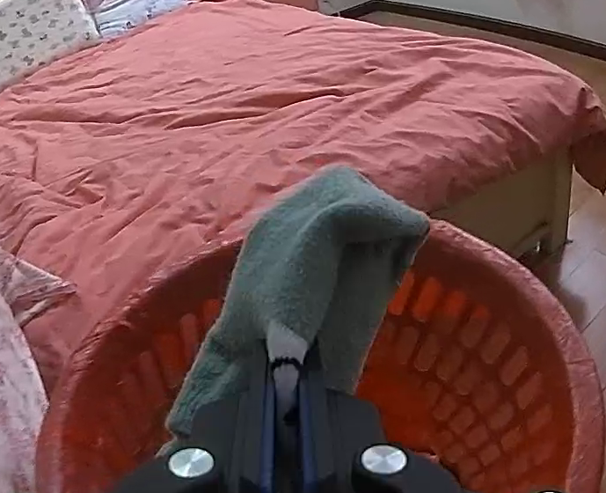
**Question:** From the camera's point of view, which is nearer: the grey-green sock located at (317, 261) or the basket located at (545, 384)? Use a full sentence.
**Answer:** Of the grey-green sock located at (317, 261) and the basket located at (545, 384), nearest the camera position is the grey-green sock.

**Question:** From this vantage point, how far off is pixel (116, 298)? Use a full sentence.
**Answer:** The distance from the camera to pixel (116, 298) comes out to 70.7 cm.

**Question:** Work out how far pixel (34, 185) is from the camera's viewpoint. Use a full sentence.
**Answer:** The image puts pixel (34, 185) at a depth of 106.0 cm.

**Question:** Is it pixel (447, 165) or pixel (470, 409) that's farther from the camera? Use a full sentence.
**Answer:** In this photo, of pixel (447, 165) and pixel (470, 409), the more distant one is pixel (447, 165).

